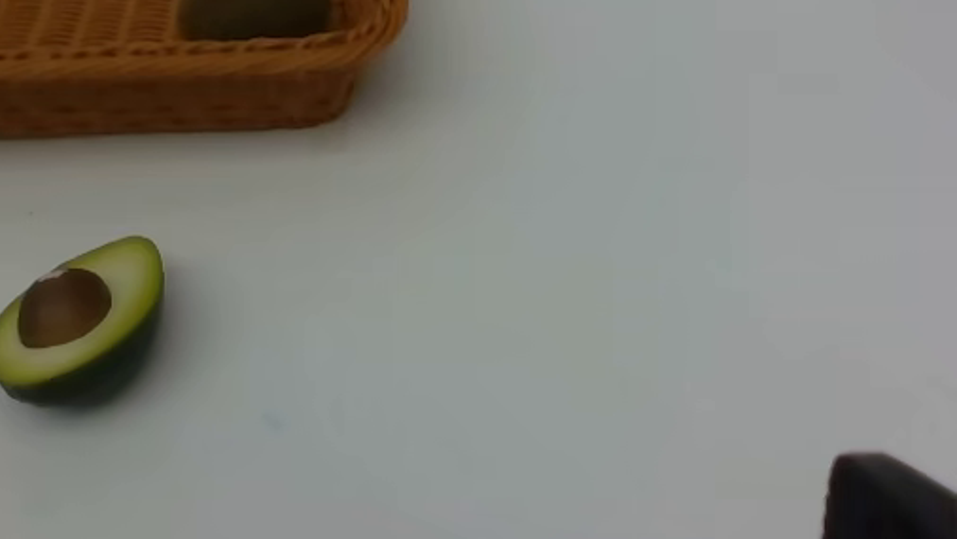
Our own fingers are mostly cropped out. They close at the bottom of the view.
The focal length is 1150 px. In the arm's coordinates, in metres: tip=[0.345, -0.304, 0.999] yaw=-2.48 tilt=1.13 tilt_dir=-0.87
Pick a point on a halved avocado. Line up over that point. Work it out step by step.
Halved avocado: at (72, 320)
Where the gripper would land: below the image
Gap right in the image ≈ -0.117 m
Gap up in the image ≈ 0.211 m
Image right, in the arm's axes = (cos(yaw), sin(yaw)) = (cos(-2.48), sin(-2.48)) = (-0.789, -0.614)
Image up, in the arm's axes = (-sin(yaw), cos(yaw)) = (0.614, -0.789)
Move = gap right × image right + gap up × image up = -0.117 × (-0.789, -0.614) + 0.211 × (0.614, -0.789) = (0.222, -0.095) m
Goal = tip + move = (0.345, -0.304) + (0.222, -0.095) = (0.567, -0.399) m
Distance to move = √(0.222² + (-0.095)²) = 0.241 m
Lined up before moving (within 0.02 m)? 0.241 ≥ 0.02, so no
